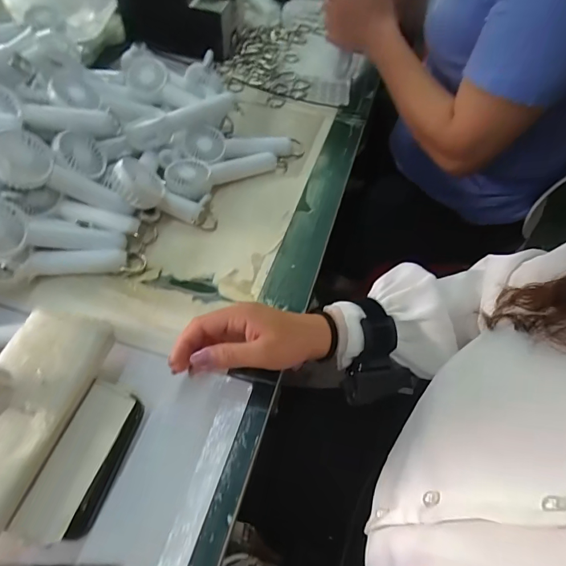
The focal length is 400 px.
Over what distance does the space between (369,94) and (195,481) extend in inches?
25.66

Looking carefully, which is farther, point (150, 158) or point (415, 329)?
point (150, 158)

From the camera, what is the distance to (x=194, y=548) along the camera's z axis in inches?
11.89

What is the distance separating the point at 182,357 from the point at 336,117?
1.562 feet

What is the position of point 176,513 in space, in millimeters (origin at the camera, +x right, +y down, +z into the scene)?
(-86, 186, 315)

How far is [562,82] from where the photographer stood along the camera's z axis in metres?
0.470

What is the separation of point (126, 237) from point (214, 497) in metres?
0.296

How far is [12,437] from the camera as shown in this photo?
29.8 cm

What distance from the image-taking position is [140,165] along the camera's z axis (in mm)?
478

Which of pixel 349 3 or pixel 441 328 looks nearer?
pixel 441 328

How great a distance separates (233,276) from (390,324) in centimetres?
18.0

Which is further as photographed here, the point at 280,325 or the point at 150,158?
the point at 150,158

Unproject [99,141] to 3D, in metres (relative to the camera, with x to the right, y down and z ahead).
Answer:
(-0.222, -0.170, 0.498)

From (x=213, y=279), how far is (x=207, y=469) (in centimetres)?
20.3

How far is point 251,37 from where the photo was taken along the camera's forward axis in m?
0.754

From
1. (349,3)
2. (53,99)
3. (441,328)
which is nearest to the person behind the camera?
(441,328)

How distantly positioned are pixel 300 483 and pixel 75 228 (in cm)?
41.0

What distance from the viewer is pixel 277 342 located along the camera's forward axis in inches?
13.48

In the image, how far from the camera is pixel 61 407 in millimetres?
318

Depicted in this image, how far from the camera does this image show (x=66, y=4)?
2.568 feet

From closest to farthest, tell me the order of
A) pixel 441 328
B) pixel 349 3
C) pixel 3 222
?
pixel 441 328
pixel 3 222
pixel 349 3

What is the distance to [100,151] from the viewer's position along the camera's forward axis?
498mm

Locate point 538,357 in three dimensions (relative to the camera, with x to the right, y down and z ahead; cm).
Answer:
(14.5, 4.2, 22.5)
